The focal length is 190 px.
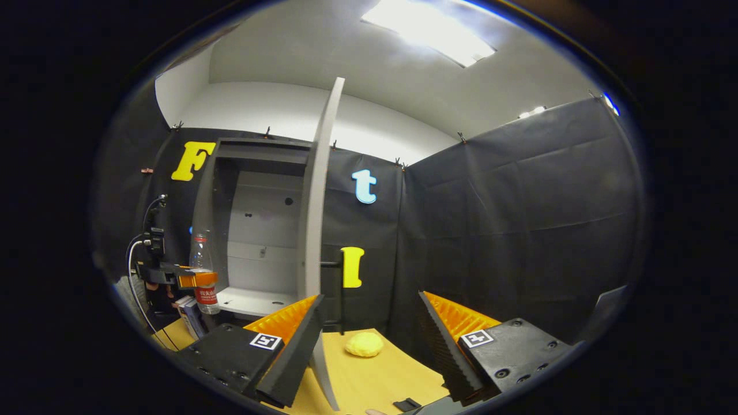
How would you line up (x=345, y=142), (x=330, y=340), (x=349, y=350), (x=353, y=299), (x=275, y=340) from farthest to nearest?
(x=345, y=142)
(x=353, y=299)
(x=330, y=340)
(x=349, y=350)
(x=275, y=340)

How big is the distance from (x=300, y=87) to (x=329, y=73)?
342 mm

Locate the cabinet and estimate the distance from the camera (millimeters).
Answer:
[253, 231], 668 millimeters

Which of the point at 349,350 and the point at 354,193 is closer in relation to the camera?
the point at 349,350

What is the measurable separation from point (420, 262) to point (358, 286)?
42.3cm

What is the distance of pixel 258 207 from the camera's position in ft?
2.288

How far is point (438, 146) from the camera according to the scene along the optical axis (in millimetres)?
2000

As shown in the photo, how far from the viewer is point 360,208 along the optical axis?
3.985 feet

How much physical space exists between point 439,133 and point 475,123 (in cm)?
53.2

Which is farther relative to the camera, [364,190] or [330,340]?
[364,190]

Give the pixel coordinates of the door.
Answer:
(320, 195)

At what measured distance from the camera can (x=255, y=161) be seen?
1.766ft

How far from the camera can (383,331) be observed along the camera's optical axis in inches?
41.93

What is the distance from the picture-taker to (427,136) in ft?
6.448

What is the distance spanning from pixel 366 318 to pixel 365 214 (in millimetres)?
811

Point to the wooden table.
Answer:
(375,380)

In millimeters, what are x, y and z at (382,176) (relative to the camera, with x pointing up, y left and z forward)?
(304, -90, 1357)

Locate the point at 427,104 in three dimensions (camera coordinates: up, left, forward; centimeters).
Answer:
(138.7, -64.9, 170.7)

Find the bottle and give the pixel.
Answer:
(202, 266)

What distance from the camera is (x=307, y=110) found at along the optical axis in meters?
1.345

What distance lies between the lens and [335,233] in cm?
110.2
